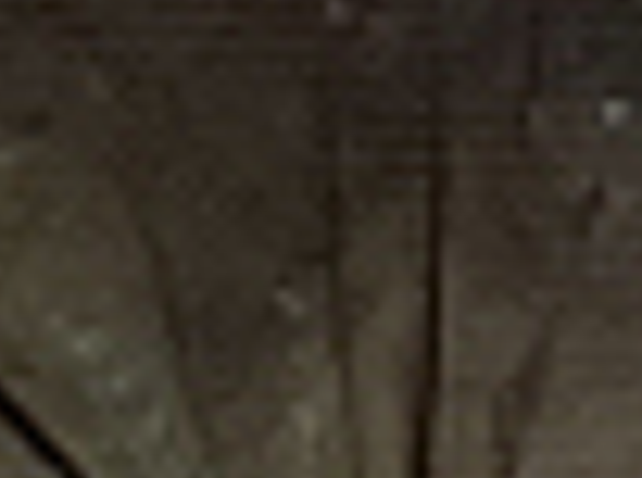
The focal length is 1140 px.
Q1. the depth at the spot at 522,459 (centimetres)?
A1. It's about 14.5 centimetres away.

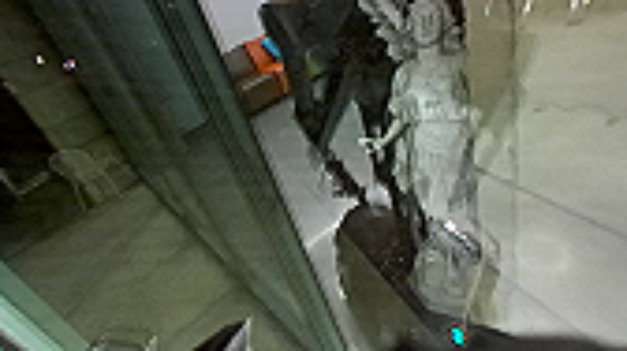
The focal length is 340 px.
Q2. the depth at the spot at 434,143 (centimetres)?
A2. It's about 97.8 centimetres away.

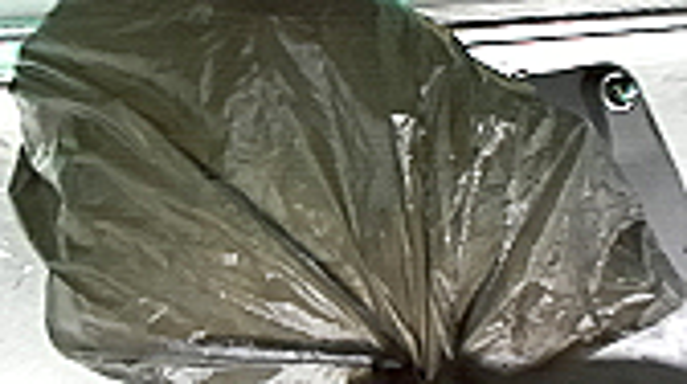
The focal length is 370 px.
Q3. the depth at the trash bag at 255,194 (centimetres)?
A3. It's about 13.8 centimetres away.

